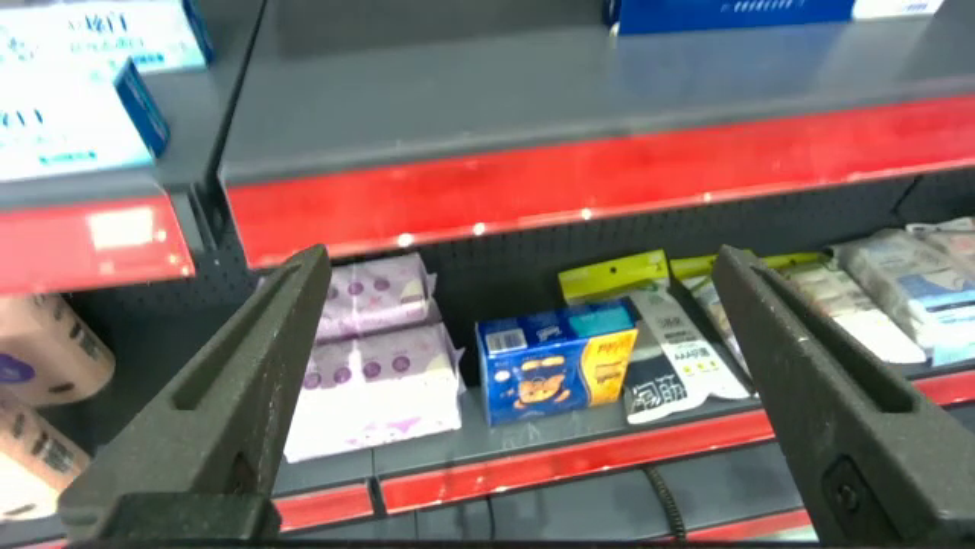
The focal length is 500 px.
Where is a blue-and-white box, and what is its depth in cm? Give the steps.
Position in the image: (83, 124)
Opposite edges: (81, 68), (84, 170)
Size in pixels = sqrt((84 - 81)^2 + (170 - 68)^2) = 102 px
Real size ≈ 4.8 cm
Distance from the camera = focal length * real size / size in pixels = 500 * 4.8 / 102 = 23.5 cm
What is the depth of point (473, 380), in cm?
64.5
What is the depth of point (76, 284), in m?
0.253
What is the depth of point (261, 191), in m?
0.246
